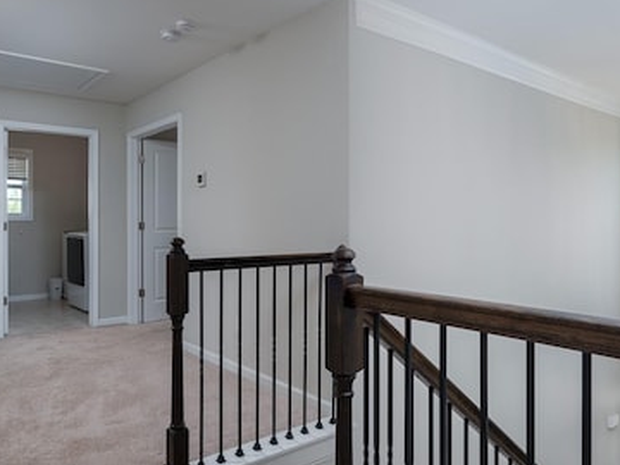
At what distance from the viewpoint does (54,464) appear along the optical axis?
2347mm

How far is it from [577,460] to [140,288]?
178 inches

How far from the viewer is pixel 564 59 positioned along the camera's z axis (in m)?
3.95

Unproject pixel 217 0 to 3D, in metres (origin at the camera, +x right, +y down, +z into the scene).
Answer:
(-0.54, -1.35, 2.91)

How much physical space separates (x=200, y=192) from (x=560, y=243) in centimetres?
315

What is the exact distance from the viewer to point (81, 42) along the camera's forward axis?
356cm

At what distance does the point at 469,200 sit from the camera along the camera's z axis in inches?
141

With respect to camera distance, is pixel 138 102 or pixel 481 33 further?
pixel 138 102

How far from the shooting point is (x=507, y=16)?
3141 mm

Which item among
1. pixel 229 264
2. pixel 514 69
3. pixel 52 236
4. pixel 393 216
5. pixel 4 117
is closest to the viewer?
pixel 229 264

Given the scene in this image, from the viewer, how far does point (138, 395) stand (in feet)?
10.5

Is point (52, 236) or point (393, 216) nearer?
point (393, 216)

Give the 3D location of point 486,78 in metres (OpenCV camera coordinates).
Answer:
(1.31, -1.15, 3.71)

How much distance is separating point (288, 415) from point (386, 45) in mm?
2192

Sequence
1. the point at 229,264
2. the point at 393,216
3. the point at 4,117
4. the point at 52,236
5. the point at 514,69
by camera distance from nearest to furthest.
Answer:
1. the point at 229,264
2. the point at 393,216
3. the point at 514,69
4. the point at 4,117
5. the point at 52,236

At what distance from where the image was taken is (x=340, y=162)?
2881 millimetres

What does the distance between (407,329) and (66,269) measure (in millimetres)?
6447

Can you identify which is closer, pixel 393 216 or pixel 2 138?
pixel 393 216

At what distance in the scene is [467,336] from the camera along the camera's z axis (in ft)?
12.0

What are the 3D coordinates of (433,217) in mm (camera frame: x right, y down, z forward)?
(813, -100, 3337)

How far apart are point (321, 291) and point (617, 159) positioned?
13.3 feet

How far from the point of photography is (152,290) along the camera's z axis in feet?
17.7

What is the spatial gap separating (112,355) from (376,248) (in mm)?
2453
